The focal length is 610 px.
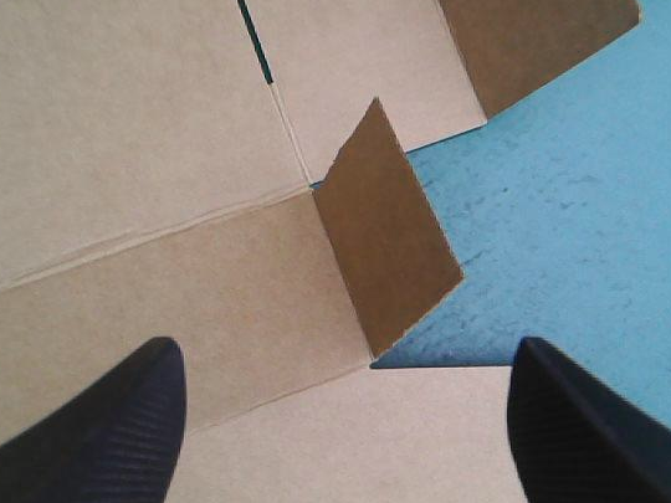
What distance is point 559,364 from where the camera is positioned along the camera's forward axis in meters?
0.106

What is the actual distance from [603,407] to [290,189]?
0.251m

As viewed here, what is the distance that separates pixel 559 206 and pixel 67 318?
265mm

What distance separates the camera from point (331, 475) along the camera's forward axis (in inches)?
12.24

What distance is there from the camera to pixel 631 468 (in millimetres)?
78

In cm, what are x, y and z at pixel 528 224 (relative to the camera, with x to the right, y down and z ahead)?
(10.6, -1.5, 33.6)

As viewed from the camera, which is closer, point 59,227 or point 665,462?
point 665,462

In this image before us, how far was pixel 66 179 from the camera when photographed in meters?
0.322

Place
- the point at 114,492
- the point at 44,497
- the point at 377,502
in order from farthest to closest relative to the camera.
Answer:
the point at 377,502
the point at 114,492
the point at 44,497

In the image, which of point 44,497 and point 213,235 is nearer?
point 44,497

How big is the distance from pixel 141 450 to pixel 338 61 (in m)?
0.279

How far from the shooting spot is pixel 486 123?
34.3cm

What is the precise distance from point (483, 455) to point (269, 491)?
10.9 centimetres

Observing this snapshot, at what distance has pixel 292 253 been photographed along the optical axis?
323 millimetres

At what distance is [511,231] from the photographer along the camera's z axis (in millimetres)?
335

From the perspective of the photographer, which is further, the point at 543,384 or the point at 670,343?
the point at 670,343

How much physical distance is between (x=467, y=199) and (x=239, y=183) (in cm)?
12.5

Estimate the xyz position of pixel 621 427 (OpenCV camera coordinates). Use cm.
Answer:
(4.0, 2.4, 8.7)

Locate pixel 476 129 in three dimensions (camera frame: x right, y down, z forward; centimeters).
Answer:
(7.9, -6.9, 34.3)

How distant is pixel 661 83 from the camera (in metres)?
0.351

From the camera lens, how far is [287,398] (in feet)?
1.030

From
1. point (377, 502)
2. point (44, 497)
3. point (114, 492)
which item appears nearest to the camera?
point (44, 497)

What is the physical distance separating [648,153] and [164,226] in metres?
0.269
